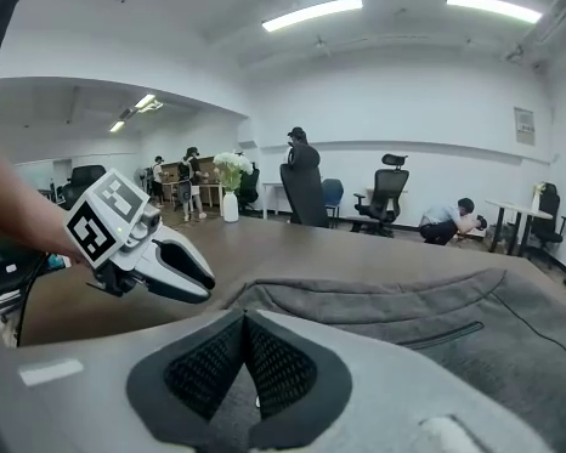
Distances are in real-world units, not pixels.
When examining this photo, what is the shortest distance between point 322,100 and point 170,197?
491.0 centimetres

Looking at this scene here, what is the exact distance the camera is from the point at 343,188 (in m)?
3.149

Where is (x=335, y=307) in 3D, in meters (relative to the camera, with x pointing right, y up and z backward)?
(0.067, -0.099, -0.218)

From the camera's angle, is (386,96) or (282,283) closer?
(282,283)

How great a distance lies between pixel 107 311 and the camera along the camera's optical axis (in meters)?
0.212

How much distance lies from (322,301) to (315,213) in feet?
3.227

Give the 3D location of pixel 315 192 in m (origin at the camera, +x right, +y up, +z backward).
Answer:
(0.217, 0.225, -1.228)

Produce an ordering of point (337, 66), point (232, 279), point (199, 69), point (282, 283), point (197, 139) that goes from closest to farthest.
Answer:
point (282, 283), point (232, 279), point (199, 69), point (337, 66), point (197, 139)

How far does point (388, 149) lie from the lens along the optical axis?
274.2 centimetres

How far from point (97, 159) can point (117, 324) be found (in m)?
7.049

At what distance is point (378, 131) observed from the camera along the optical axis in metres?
2.664

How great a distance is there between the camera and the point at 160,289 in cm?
18.0

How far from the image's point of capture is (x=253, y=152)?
3.683 metres

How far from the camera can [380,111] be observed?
2.531 m

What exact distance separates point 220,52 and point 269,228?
11.877 ft

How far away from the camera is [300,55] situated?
8.214 ft

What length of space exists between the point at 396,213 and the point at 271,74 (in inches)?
129.48

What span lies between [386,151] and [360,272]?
3106mm

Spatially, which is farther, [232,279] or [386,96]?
[386,96]

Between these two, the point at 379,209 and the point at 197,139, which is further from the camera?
the point at 197,139

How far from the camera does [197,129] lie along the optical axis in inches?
164.08

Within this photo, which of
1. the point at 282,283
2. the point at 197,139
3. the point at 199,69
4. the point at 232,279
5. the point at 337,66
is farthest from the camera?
the point at 197,139

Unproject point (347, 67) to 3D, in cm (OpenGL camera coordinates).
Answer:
(119.7, 258.0, -245.3)
